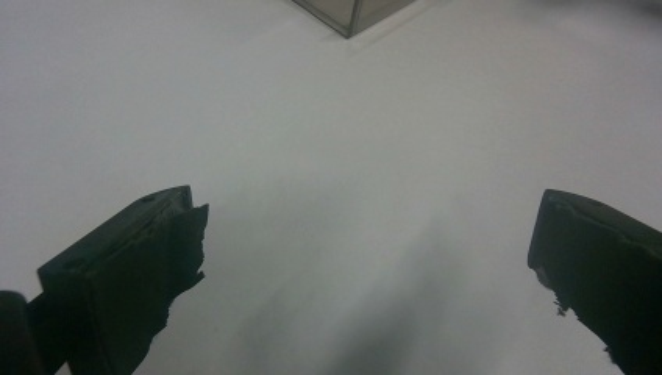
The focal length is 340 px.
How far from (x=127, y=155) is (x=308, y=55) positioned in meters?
0.118

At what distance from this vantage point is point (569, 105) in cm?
21.6

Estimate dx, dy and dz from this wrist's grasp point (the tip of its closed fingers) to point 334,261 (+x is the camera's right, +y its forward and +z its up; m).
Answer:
(-0.008, 0.025, -0.023)

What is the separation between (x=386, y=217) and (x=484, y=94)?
11.6 centimetres

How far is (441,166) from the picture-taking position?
17.5 centimetres

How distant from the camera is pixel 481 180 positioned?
0.173 m

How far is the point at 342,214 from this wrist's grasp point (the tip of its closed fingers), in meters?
0.039

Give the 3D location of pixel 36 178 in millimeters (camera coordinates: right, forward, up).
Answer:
(-125, 142, 4)

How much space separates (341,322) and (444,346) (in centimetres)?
4.0

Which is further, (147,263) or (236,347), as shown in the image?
(236,347)

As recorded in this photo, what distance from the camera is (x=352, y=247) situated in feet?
0.470

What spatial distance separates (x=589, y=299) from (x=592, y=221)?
1.7 cm

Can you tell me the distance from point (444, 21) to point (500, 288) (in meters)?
0.202

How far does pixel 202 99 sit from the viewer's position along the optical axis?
0.588 feet

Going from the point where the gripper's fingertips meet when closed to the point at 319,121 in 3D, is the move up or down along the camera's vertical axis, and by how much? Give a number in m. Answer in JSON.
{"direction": "up", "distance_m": 0.043}

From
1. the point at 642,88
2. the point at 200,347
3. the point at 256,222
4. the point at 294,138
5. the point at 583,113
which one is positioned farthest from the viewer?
the point at 642,88

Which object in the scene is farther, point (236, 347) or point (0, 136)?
point (0, 136)

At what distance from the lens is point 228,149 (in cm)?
16.3

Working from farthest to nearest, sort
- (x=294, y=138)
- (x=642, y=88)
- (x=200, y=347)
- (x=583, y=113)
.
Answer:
(x=642, y=88), (x=583, y=113), (x=294, y=138), (x=200, y=347)

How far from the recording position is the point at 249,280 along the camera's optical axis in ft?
0.428

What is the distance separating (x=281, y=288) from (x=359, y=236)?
40 millimetres

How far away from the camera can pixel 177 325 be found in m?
0.119

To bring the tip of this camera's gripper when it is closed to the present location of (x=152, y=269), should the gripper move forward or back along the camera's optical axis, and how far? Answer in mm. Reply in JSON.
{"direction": "back", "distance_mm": 47}

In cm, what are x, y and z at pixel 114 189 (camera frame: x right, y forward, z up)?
(-9.3, 14.4, -0.1)

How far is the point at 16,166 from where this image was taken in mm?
145

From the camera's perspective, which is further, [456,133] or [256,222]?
[456,133]

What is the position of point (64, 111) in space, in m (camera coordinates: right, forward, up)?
(-0.130, 0.164, 0.037)
